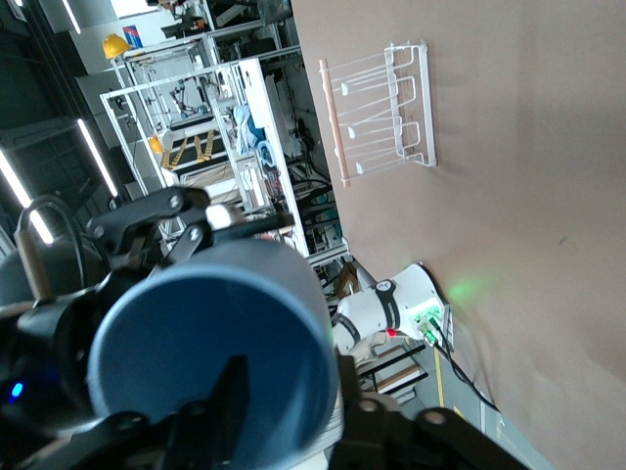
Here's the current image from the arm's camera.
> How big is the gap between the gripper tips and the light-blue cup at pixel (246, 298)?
From the fingertips, the distance to the light-blue cup at pixel (246, 298) comes to 5.8 centimeters.
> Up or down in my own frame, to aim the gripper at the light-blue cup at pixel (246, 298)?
In the gripper frame, the vertical direction toward the light-blue cup at pixel (246, 298) is up.
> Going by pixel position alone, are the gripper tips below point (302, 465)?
No.
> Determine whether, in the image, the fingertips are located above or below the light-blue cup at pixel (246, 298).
In the image, the fingertips are below the light-blue cup at pixel (246, 298).
